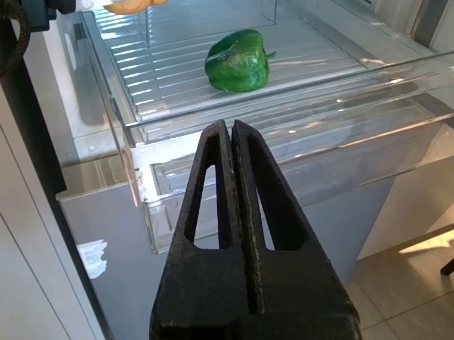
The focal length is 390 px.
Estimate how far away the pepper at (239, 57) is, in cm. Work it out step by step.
Real size ≈ 8.5 cm
Edge pixels: (230, 91), (248, 29)
Size in the image = √((248 − 230)² + (91 − 29)²) = 65 px
Depth = focal length × real size ÷ size in the image = 390 × 8.5 ÷ 65 = 51.0 cm
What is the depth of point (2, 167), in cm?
53.9
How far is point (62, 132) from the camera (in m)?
0.512
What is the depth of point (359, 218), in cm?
82.3
